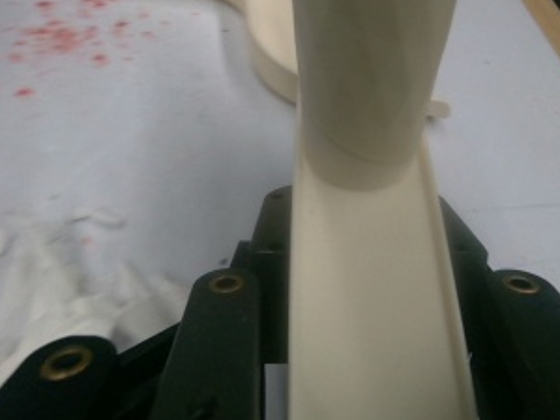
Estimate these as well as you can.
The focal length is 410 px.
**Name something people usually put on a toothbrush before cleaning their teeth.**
Toothpaste

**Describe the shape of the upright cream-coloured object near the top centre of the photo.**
It is rounded like a cylinder or a cup, and narrows slightly towards the bottom.

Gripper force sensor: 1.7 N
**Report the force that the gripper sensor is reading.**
1.7 N

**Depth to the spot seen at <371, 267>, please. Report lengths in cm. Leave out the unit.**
7.6

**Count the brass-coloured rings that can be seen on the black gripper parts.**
Three

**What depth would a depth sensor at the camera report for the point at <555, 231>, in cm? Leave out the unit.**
19.6

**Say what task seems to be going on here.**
The gripper seems to be holding or moving a cream-coloured piece above a pale work surface.

